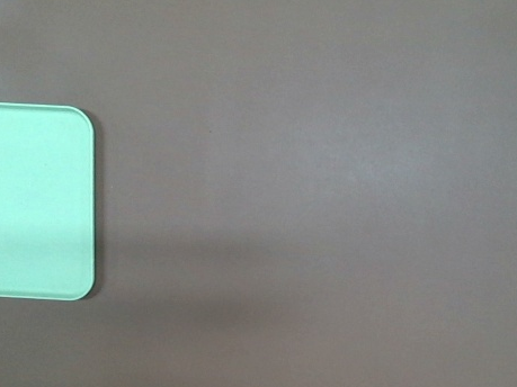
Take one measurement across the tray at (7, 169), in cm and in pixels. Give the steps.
True size ≈ 26.6 cm
Edge pixels: (7, 104), (7, 296)
Size in the image = 296 − 104 = 192 px
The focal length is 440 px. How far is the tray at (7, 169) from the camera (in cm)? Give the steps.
Distance = focal length × true size / size in the image = 440 × 26.6 / 192 = 61.0 cm
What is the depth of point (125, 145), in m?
0.589
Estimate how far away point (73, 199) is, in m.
0.596
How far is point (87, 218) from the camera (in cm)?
59.9
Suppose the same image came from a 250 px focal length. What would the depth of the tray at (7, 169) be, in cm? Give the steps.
Distance = focal length × true size / size in the image = 250 × 26.6 / 192 = 34.6 cm
